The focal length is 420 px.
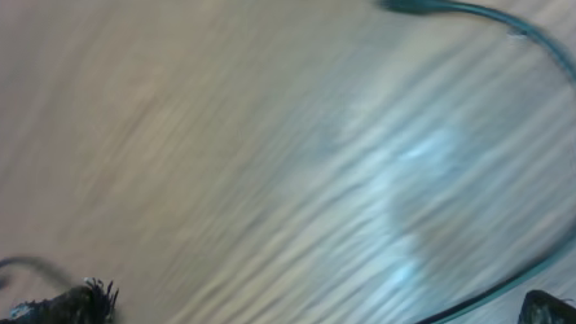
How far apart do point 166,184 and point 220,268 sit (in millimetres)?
68

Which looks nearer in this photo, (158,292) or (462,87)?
(462,87)

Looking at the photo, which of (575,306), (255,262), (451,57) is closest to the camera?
(575,306)

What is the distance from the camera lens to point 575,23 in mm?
167

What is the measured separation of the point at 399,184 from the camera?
8.04 inches

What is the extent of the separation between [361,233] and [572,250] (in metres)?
0.093

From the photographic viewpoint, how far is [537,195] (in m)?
0.173

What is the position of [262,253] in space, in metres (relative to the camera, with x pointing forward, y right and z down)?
(0.243, -0.014, 0.052)

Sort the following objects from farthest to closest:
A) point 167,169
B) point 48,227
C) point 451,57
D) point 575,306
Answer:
1. point 48,227
2. point 167,169
3. point 451,57
4. point 575,306

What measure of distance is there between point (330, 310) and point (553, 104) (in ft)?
0.479

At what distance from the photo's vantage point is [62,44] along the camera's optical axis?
0.341m

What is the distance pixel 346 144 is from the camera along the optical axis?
21.9 cm

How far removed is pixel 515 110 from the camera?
17.8cm

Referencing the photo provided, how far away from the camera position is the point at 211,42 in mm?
266

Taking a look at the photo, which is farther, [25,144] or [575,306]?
[25,144]

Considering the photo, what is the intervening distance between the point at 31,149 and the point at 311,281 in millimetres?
269

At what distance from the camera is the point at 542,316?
0.083 meters

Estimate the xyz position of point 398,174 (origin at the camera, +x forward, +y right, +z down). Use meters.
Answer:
(0.205, 0.055, 0.006)

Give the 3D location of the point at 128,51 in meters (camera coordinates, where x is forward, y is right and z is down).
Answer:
(0.303, -0.112, -0.079)

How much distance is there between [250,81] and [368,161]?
0.087m

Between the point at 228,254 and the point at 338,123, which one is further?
the point at 228,254

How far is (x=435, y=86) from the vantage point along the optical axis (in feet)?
0.644

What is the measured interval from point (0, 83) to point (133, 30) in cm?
16.9
